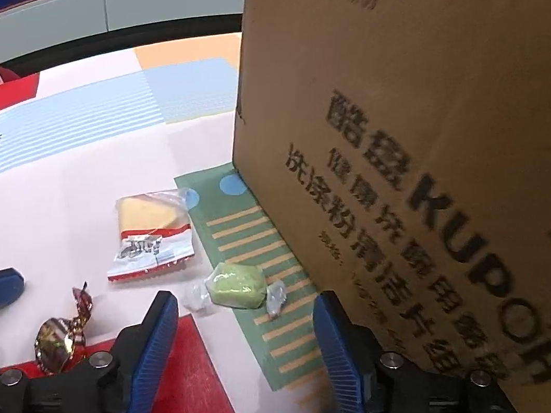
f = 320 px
[request] Considering only the image's vertical axis, to reach the cardboard box @ (448, 133), which way does the green sweet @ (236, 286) need to move?
[reply] Up.
[request] To get to the cardboard box @ (448, 133), must the green sweet move right or left in the picture?
[reply] Right.
[request] Check this for me: is the green sweet wider than 1.7 centimeters?
[reply] Yes.
[request] Hey, can you tell me whether the cardboard box @ (448, 133) is closer to the camera or farther from it than the green sweet?
[reply] Closer.
